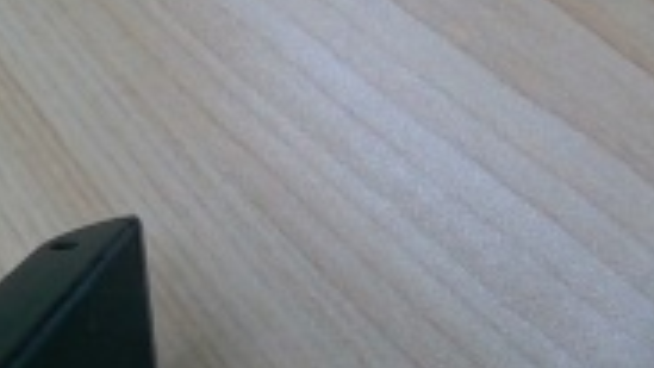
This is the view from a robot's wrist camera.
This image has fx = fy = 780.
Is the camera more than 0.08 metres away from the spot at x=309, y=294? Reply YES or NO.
YES

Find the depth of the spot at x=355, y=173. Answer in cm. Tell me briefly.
In this image, the depth of the spot at x=355, y=173 is roughly 11.8 centimetres.

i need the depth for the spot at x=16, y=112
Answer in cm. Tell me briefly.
Along the camera's viewing axis, the spot at x=16, y=112 is 12.8 centimetres out.

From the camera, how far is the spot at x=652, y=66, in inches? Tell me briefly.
In camera coordinates, the spot at x=652, y=66 has a depth of 4.9 inches.

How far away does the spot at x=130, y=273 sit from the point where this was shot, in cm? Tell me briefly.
The distance between the lens and the spot at x=130, y=273 is 8.2 centimetres.

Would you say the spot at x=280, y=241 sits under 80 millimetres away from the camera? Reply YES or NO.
NO

